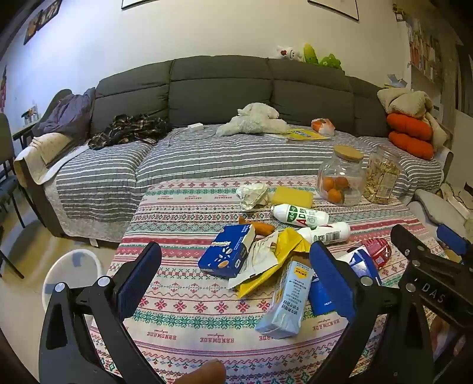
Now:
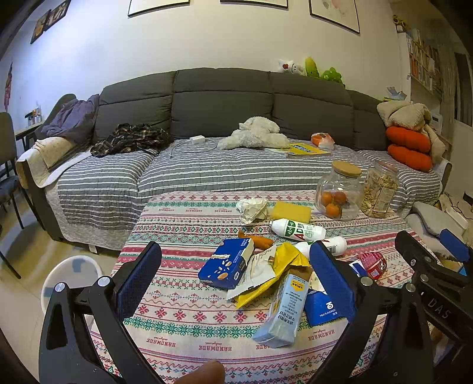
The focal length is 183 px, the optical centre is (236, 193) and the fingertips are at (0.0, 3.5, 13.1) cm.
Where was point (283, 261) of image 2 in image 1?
[285, 247]
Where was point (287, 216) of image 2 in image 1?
[289, 202]
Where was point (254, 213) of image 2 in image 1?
[254, 199]
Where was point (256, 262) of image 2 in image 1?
[258, 249]
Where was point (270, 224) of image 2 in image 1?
[272, 210]
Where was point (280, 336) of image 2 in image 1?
[284, 327]
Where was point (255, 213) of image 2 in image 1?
[255, 198]
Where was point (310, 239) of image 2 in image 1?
[312, 224]
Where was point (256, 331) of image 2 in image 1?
[259, 321]
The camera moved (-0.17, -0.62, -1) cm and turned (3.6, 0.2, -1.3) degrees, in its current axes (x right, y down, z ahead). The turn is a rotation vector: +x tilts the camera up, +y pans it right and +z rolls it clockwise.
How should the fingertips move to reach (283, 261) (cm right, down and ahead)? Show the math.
Same point in image 1: (285, 247)
Lens distortion: small
Corrected for the turn = (285, 247) rotated by (-3.6, -0.2, 1.3) degrees = (284, 261)
Disparity in x = 284 - 283 = 1 px, too small to triangulate
Depth by eye ≈ 23.6 cm
Right of the camera ≈ 6.5 cm
Down from the camera ≈ 9.5 cm
Offset = (right, down, depth) - fingertips = (6.5, 9.5, 23.6) - (0.0, 3.5, 13.1) = (6.5, 6.0, 10.5) cm
If I closed now, would that point be between the fingertips? no
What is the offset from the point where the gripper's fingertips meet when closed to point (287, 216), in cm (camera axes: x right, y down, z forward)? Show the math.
Same point in image 1: (289, 202)
Lens distortion: small
Corrected for the turn = (289, 202) rotated by (-3.6, -0.2, 1.3) degrees = (288, 215)
Disparity in x = 288 - 287 = 1 px, too small to triangulate
Depth by eye ≈ 37.4 cm
Right of the camera ≈ 10.8 cm
Down from the camera ≈ 5.0 cm
Offset = (right, down, depth) - fingertips = (10.8, 5.0, 37.4) - (0.0, 3.5, 13.1) = (10.8, 1.5, 24.3) cm
If I closed now, would that point be between the fingertips? no
